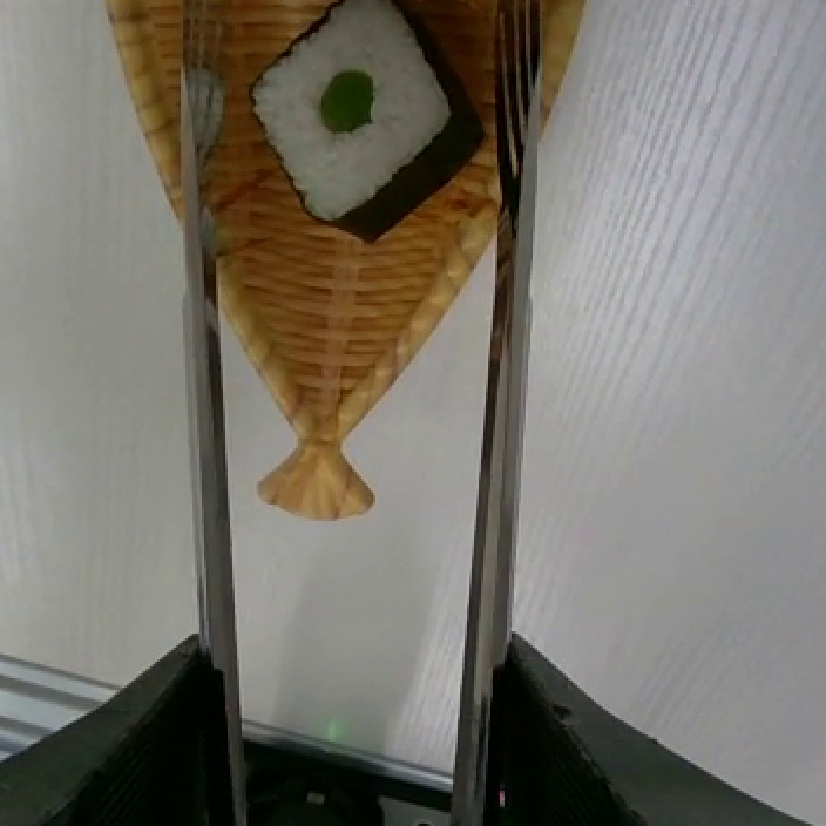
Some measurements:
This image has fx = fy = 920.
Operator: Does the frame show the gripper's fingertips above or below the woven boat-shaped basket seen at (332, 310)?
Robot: In the frame, the gripper's fingertips are below the woven boat-shaped basket seen at (332, 310).
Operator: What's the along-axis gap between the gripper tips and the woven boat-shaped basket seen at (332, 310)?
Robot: About 116 millimeters, forward only.
